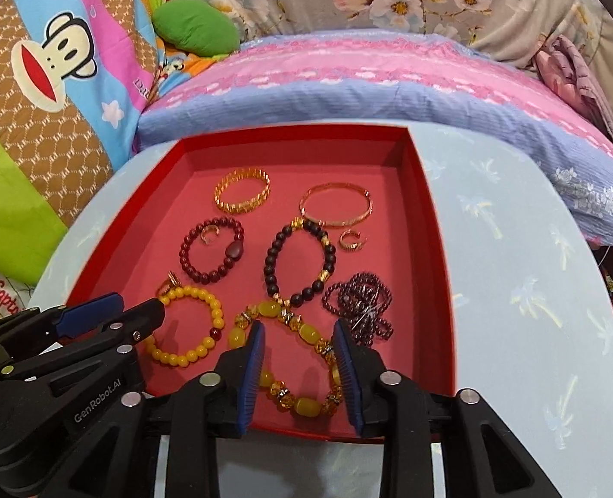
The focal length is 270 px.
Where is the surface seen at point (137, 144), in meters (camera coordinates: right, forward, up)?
(-0.347, 0.443, 0.222)

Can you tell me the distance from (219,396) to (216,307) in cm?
10.7

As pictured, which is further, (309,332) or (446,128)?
(446,128)

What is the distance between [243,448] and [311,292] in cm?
10.5

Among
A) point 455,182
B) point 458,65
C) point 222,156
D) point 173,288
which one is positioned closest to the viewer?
point 173,288

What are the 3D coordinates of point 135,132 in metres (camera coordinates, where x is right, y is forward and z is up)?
(-0.342, 0.423, 0.241)

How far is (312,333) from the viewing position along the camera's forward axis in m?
0.15

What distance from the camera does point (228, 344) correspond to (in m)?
0.15

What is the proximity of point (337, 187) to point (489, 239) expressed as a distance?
144 millimetres

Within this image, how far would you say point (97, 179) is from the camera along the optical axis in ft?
1.09

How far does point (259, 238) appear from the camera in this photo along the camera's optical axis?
0.693ft

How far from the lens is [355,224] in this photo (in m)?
0.21

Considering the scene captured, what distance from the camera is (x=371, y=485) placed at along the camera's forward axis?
95 mm

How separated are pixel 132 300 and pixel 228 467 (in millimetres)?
150

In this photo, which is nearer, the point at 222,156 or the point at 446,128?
the point at 222,156

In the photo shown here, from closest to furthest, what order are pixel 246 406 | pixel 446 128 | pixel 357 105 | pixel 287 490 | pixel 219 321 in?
pixel 246 406, pixel 287 490, pixel 219 321, pixel 446 128, pixel 357 105

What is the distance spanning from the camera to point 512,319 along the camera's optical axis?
139 millimetres

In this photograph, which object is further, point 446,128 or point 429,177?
point 446,128

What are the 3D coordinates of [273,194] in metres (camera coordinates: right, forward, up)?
(-0.031, 0.246, 0.051)

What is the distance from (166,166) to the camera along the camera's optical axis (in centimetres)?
24.3

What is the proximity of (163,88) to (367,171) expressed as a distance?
56.9 centimetres

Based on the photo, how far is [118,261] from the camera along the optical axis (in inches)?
7.37

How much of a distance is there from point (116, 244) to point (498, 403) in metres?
0.30
